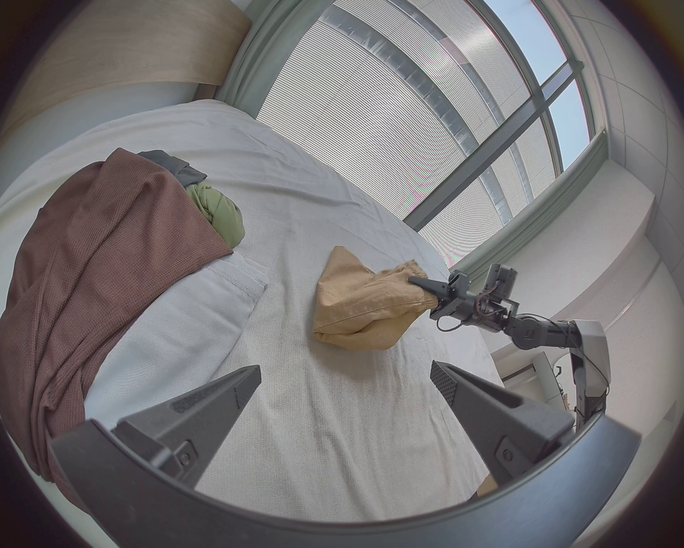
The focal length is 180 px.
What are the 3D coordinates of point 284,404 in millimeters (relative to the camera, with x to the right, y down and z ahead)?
(-69, 155, 187)

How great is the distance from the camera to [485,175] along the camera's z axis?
3.592 ft

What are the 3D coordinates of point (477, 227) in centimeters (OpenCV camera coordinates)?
(122.9, -43.0, 142.7)

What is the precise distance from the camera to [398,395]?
0.299 m

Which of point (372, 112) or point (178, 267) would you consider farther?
point (372, 112)

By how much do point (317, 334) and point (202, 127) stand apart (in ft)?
2.286

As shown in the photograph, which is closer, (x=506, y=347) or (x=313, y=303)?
(x=313, y=303)

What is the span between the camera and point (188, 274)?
169 millimetres

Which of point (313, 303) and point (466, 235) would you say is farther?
point (466, 235)

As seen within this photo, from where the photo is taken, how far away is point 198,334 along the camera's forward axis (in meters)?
0.153

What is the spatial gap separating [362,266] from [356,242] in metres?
0.156

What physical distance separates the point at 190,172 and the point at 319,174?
624 millimetres

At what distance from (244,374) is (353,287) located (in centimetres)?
27.9

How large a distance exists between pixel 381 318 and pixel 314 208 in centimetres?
37.9

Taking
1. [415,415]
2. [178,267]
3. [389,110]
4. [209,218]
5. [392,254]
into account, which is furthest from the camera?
[389,110]

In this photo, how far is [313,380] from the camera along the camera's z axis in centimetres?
22.9

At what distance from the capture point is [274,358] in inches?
8.52

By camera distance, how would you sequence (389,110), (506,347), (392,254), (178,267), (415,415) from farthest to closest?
(506,347) → (389,110) → (392,254) → (415,415) → (178,267)

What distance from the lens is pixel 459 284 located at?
11.53 inches

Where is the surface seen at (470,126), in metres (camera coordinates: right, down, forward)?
(0.895, -1.039, 0.909)

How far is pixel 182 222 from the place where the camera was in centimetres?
18.1

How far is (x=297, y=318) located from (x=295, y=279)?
73 millimetres

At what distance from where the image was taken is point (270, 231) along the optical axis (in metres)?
0.348
